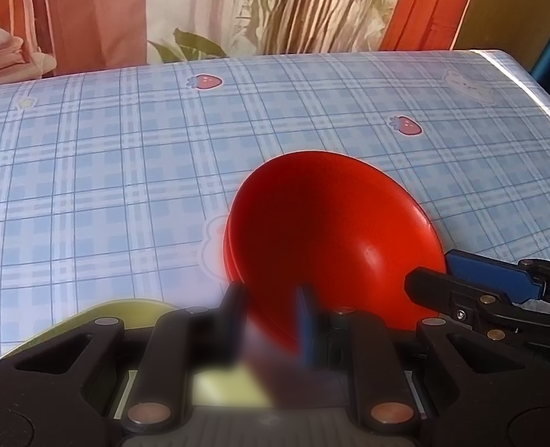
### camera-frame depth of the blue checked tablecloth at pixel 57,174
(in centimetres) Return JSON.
{"result_cm": 24.4}

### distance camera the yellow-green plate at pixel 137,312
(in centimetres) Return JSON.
{"result_cm": 16.2}

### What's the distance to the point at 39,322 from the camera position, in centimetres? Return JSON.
{"result_cm": 19.1}

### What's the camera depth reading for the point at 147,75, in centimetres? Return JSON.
{"result_cm": 31.7}

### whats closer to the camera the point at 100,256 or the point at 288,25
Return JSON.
{"result": "point at 100,256"}

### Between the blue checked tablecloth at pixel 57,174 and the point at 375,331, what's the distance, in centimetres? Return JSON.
{"result_cm": 23.2}

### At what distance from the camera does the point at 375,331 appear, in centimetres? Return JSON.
{"result_cm": 9.2}

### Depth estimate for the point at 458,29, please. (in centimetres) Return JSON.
{"result_cm": 42.6}

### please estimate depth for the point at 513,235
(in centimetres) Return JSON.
{"result_cm": 27.8}

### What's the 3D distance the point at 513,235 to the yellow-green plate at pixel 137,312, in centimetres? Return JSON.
{"result_cm": 26.5}

